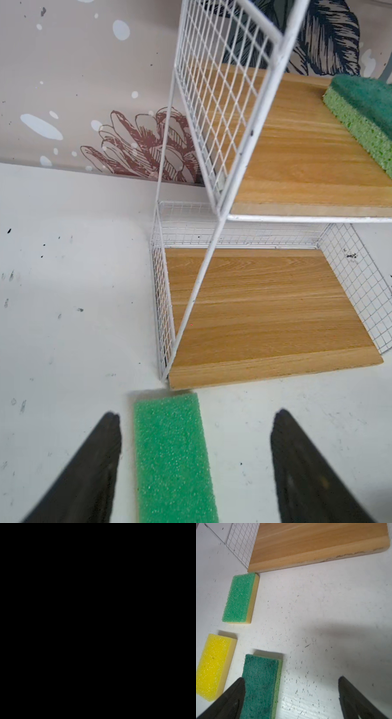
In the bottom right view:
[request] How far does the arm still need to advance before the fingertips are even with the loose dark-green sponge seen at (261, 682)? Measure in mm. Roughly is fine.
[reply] 58
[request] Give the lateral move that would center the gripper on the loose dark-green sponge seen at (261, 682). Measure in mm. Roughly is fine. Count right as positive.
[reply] -48
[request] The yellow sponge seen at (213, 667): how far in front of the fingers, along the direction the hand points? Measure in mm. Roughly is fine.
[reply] 101
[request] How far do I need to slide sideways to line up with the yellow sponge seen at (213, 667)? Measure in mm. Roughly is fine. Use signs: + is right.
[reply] -160
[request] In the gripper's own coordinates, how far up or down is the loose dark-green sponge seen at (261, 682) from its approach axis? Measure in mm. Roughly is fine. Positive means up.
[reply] -83
